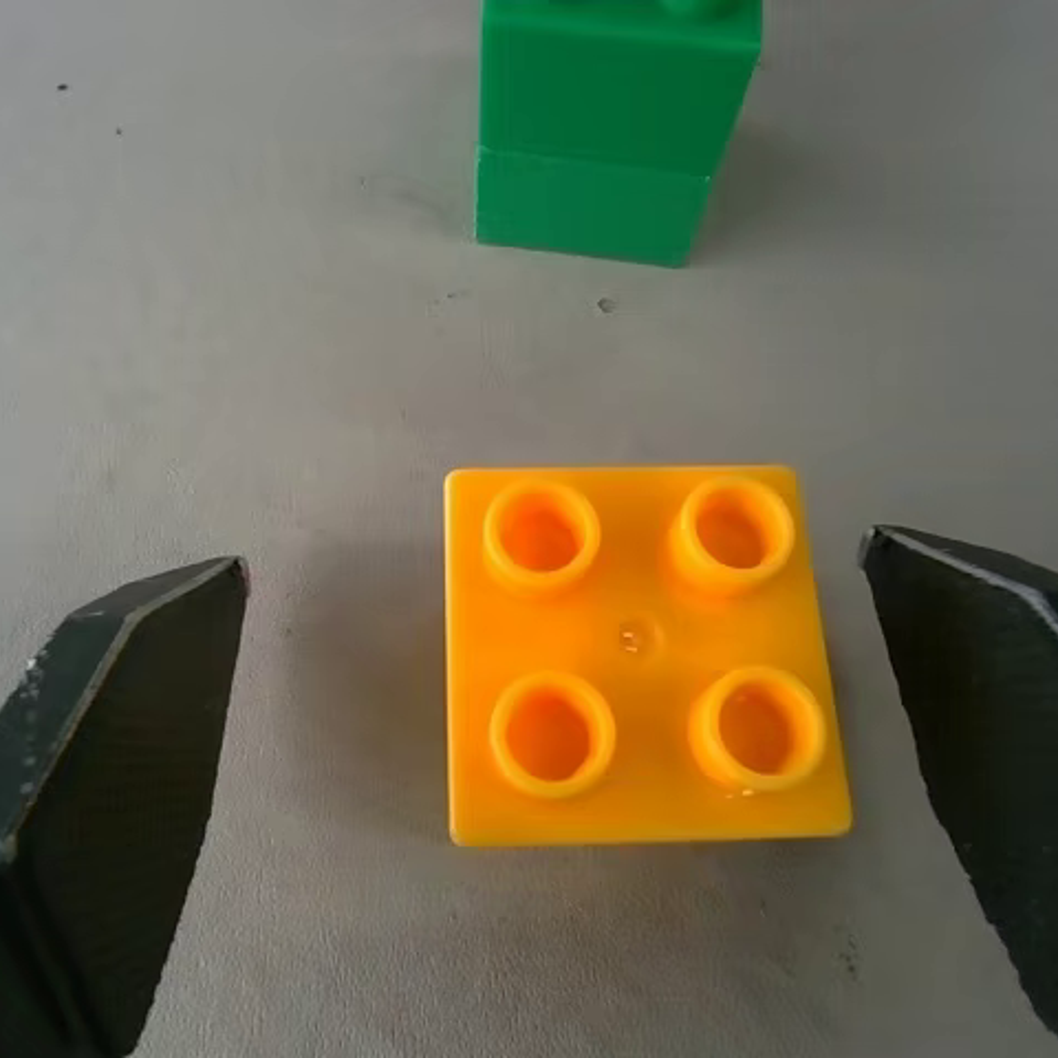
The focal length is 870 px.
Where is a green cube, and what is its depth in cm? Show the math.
Position in the image: (611, 124)
Edges: (481, 88), (746, 88)
Size in the image = 746 - 481 = 265 px
True size ~ 3.1 cm
Depth = focal length * true size / size in the image = 870 * 3.1 / 265 = 10.2 cm
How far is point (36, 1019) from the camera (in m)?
0.062
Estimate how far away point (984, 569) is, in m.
0.078
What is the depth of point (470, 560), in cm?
8.9
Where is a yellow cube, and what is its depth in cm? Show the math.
Position in the image: (646, 655)
Edges: (447, 657), (828, 653)
Size in the image = sqrt((828 - 447)**2 + (657 - 653)**2) = 381 px
True size ~ 3.8 cm
Depth = focal length * true size / size in the image = 870 * 3.8 / 381 = 8.7 cm
